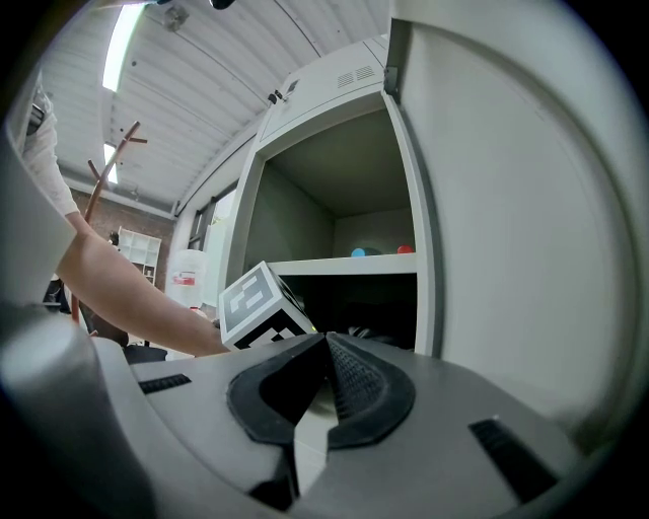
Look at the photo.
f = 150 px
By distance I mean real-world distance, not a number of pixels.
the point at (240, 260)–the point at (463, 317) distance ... 27.0 cm.
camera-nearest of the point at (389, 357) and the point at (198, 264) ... The point at (389, 357).
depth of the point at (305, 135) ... 21.5 cm.
